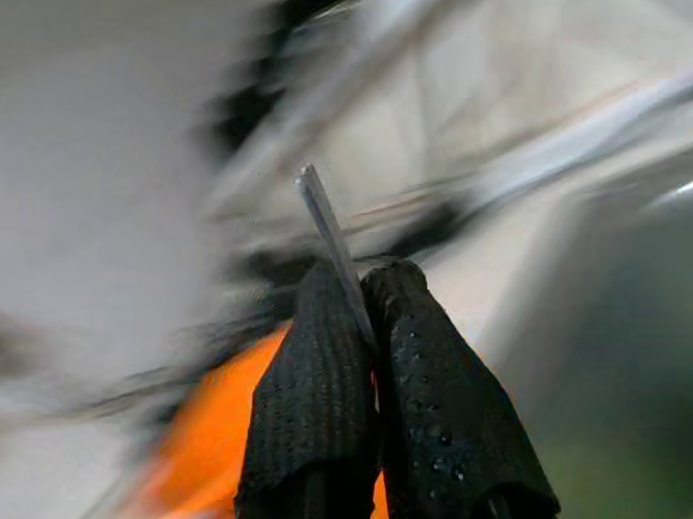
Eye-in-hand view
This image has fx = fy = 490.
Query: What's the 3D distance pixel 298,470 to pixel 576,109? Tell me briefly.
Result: 0.453 m
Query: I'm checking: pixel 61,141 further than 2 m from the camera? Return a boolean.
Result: false
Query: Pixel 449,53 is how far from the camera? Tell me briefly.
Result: 0.443 m or so.
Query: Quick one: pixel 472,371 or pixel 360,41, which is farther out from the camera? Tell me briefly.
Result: Pixel 360,41.
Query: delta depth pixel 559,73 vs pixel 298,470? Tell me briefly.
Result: Estimated 0.354 m.
